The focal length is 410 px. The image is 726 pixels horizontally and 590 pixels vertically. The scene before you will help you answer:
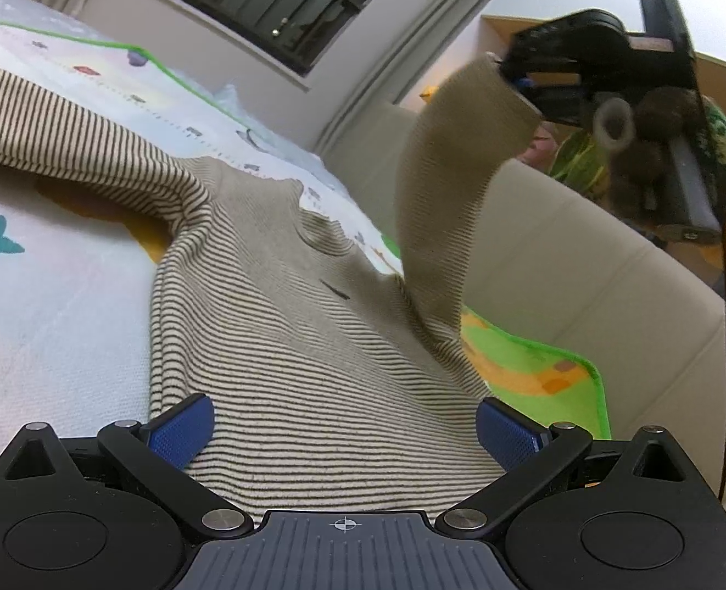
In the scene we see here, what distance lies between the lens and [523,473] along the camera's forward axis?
0.242ft

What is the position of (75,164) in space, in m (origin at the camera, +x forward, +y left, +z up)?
(0.156, 0.137, 0.064)

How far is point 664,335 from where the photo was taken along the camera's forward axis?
476 mm

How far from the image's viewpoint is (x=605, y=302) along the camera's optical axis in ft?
1.854

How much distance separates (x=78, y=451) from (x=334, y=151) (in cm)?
143.7

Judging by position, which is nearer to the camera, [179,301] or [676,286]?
[179,301]

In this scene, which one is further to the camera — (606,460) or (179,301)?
(179,301)

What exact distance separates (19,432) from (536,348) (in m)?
0.645

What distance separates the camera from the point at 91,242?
6.63 inches

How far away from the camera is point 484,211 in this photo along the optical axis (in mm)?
817

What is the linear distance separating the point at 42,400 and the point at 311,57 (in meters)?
2.246

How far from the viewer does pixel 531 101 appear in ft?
0.899

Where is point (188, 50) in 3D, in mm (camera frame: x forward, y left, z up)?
(1614, 832, 1194)

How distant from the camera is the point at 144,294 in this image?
0.171 m

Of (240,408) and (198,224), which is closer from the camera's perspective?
(240,408)

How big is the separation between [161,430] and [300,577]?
0.065 meters

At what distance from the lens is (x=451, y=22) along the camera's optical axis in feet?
5.959
